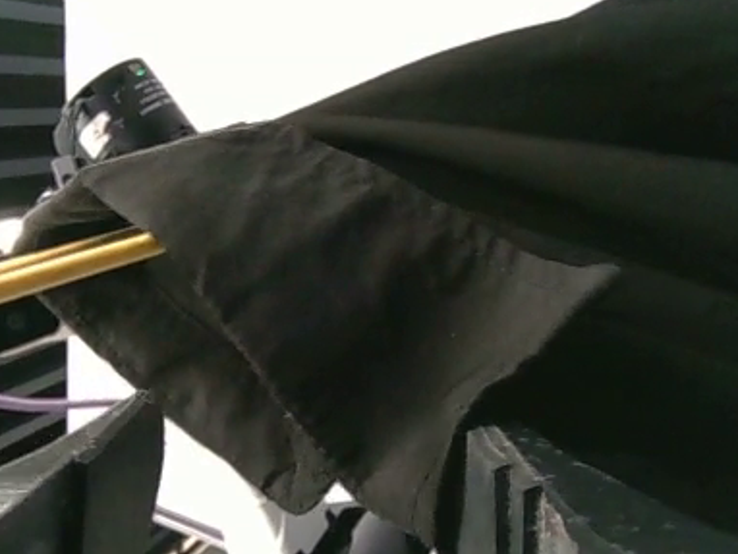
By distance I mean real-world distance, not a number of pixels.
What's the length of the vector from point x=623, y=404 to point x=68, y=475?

They're about 13 cm apart.

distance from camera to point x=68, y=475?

The camera is 9 cm from point x=68, y=475.

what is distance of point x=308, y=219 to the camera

18 cm.

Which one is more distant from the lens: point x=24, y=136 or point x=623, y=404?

I think point x=24, y=136.

